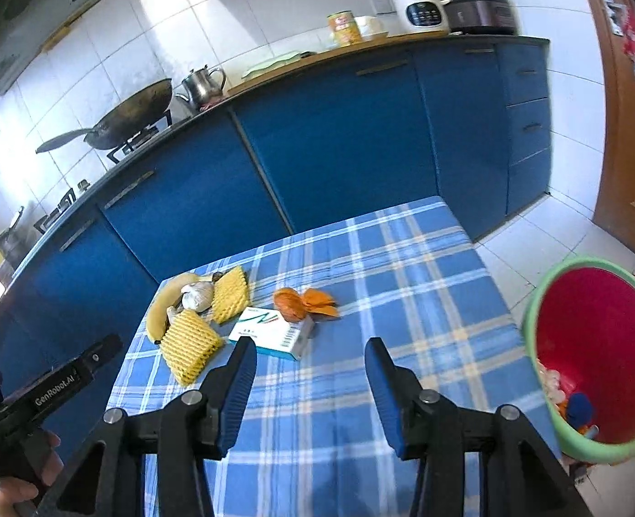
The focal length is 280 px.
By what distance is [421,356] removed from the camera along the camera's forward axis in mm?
231

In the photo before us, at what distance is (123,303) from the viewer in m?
0.641

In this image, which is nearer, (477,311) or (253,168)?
(477,311)

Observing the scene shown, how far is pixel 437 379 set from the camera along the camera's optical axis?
21.0cm

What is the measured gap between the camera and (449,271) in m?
0.292

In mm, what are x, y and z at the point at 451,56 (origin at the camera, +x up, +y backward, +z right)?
(572, -568, 377)

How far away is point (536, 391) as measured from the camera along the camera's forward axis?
15.9 centimetres

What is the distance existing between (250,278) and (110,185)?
42.3 centimetres

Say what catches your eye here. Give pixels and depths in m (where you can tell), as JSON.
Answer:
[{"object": "steel kettle", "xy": [203, 84], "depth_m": 0.758}, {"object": "white electric appliance", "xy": [419, 0]}, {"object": "dark worktop", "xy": [268, 79], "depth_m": 0.488}, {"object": "dark cooker", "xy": [480, 13]}, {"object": "blue plaid cloth", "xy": [359, 334], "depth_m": 0.274}, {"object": "red bin", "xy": [606, 334]}]

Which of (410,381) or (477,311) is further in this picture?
(477,311)

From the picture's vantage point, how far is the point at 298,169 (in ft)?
2.069

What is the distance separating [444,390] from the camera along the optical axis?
0.199 meters

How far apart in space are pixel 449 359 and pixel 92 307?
2.843 feet

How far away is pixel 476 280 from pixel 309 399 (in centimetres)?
21.2

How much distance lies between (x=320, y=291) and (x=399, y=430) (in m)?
0.267

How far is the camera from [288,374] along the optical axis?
268 mm

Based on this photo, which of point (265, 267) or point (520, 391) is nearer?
point (520, 391)

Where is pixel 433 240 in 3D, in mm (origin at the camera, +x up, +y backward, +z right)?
(24, -339, 149)
